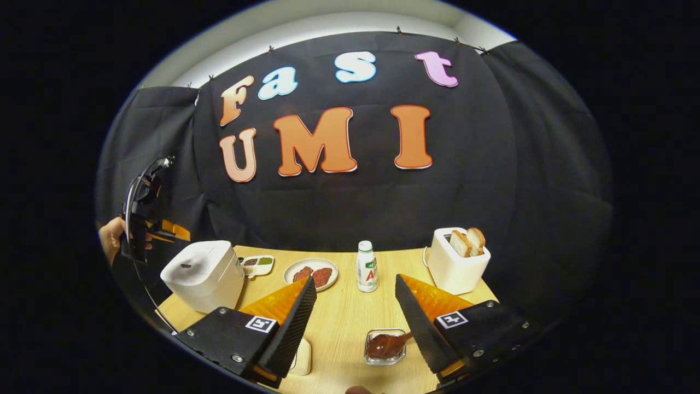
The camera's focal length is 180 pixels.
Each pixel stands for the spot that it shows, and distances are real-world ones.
The point at (458, 103) lies at a distance from the point at (395, 123) of about 32.8 cm.
The distance between the lens and the point at (395, 123) is 60.6 cm.
The point at (467, 111) lies at roughly 54.5 cm from the camera.
In this image, the depth of the point at (395, 262) is roughly 58.5 cm.
With the point at (406, 121) set to zero depth, the point at (311, 168) sits at 9.6 cm.
The range from the camera to the point at (458, 103) is 54.3 cm.
